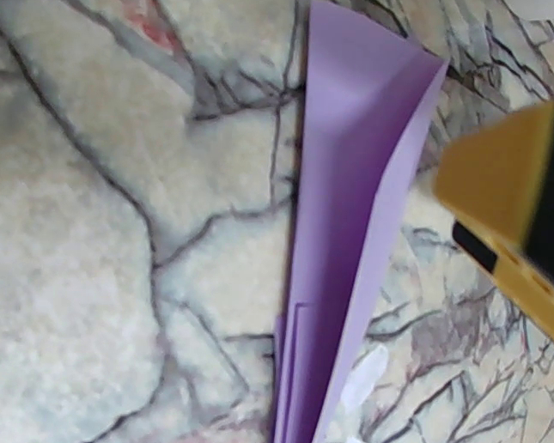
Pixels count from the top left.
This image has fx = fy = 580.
Can you tell how far the surface at [179, 37] is from the camera (mm)? No need to be exact.
149

Camera distance of the plane at [341, 249] (mm)? No need to be exact.
198

Hey, which is nearer the camera, the surface at [234, 106] or the surface at [362, 343]?
surface at [234, 106]

What's the depth of the surface at [426, 276] in this frame (mm)? No need to be exact.
247

How far from the camera would you say the surface at [160, 224] is (mm)? No need to be exact.
149

Estimate the depth separation of the surface at [168, 83] relative to the surface at [32, 383]. [mm] No need to be exact.
22

Can you estimate how far the surface at [234, 106] is from the plane at [341, 249] (mm)? No need to be exact.
64

